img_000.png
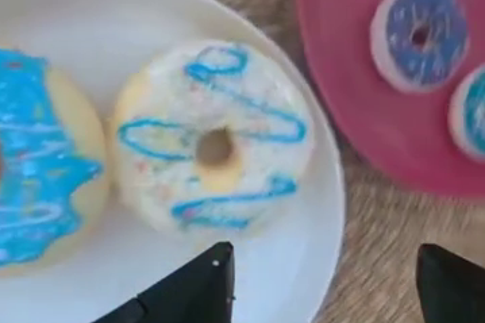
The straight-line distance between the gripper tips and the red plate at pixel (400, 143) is 126 millimeters.
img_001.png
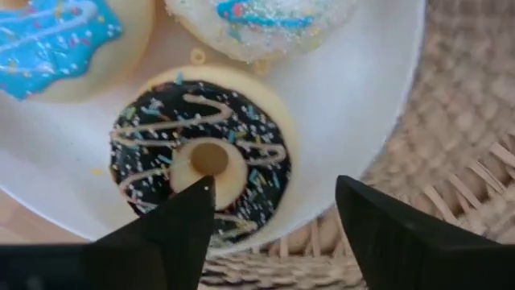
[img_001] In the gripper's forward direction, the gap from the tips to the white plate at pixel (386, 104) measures 25 millimeters.
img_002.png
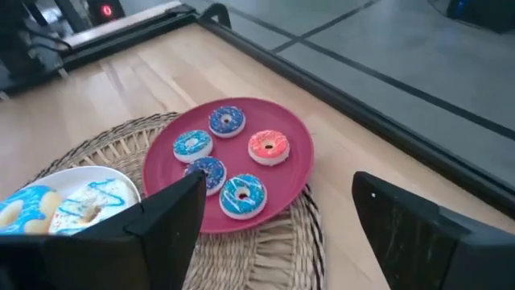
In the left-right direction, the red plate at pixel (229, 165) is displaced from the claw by 46 millimeters left.
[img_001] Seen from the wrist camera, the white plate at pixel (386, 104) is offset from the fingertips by 49 millimeters right.
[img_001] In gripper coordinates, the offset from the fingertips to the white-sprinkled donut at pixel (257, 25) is 11 millimeters left, 63 millimeters up and 4 millimeters forward.
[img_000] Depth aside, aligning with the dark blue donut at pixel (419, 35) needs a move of 48 millimeters right and 54 millimeters up.
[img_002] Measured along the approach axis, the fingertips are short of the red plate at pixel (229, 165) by 195 millimeters.
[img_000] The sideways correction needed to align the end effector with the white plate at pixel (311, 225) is 2 millimeters left.
